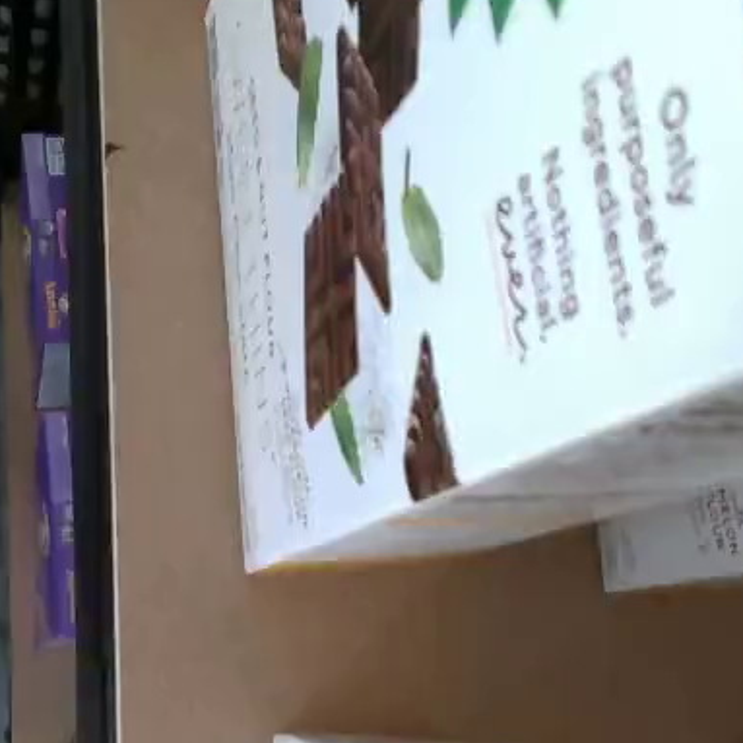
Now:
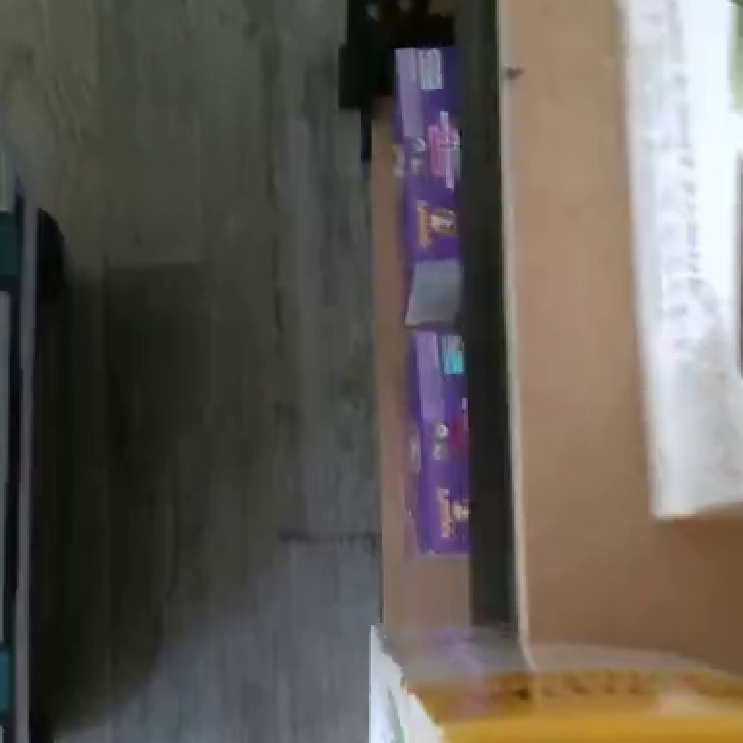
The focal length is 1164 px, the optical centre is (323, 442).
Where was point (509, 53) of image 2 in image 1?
[108, 130]
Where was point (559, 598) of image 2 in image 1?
[160, 652]
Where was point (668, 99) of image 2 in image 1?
[249, 179]
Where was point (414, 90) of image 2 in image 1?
[41, 174]
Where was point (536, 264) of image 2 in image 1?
[137, 329]
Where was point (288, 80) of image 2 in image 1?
out of view
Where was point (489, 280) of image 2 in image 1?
[96, 345]
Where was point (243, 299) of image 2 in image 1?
out of view
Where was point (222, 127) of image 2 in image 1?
out of view
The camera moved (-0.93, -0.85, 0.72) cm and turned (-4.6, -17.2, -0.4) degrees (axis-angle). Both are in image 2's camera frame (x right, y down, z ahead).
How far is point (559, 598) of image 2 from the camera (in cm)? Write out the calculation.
Match in image 1: (160, 652)
Lens distortion: small
Without the rotation = (160, 652) rotated by (4.6, 17.2, 0.4) degrees = (511, 557)
Shift in x = 511 - 559 = -48 px
Pixels from centre = 511 - 323 = 188 px
Depth = (focal length × move right - pixels from centre × move ahead) / shift = (1164 × (-0.93) - 188 × 0.72) / (-48) = (-1082.52 - 135.36) / (-48) = -1217.88 / (-48) = 25.4 cm
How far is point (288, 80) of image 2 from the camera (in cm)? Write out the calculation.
Match in image 1: out of view, so can't triangulate
Depth by eye ≈ 104.3 cm
